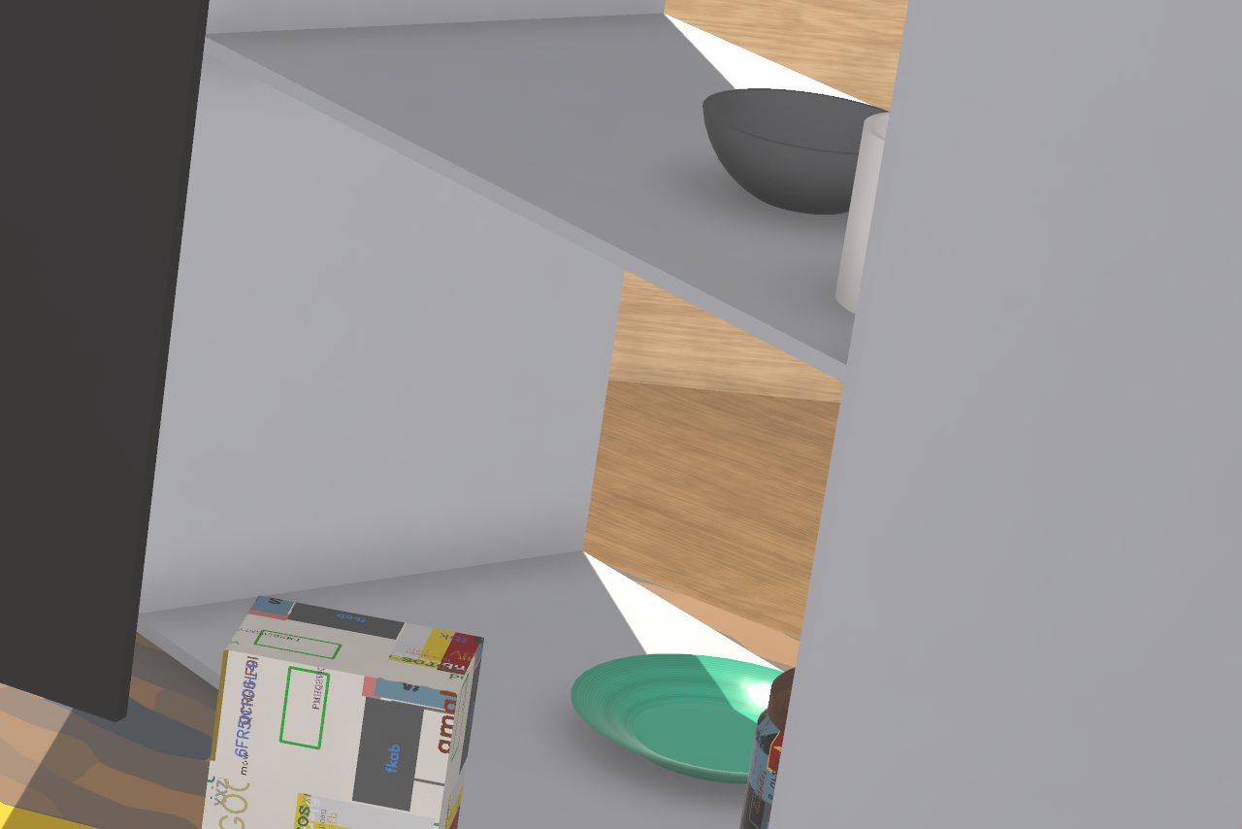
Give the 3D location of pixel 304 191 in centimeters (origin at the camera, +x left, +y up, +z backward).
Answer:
(16.3, 11.5, -221.0)

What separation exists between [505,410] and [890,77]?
2.859 metres

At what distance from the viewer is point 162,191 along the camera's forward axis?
5.813ft

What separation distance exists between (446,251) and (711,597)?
2.339 metres

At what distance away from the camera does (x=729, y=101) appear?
2023 millimetres

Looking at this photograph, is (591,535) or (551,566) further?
(591,535)

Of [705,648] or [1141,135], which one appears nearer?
[1141,135]

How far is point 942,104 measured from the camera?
1.748 meters

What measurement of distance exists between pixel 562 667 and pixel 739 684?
95 millimetres

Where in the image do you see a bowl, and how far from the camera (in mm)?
(789, 145), 1948 mm

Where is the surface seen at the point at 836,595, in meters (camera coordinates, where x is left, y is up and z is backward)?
(-0.091, -0.076, -1.810)

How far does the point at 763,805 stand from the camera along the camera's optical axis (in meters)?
1.949

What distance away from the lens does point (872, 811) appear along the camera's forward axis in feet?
6.140

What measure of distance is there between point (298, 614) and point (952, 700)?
0.951 ft

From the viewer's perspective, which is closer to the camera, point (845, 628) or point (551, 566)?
point (845, 628)

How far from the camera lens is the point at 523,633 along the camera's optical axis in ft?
7.510

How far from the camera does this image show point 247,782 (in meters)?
1.796

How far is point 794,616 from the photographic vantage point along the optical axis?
457.8 centimetres
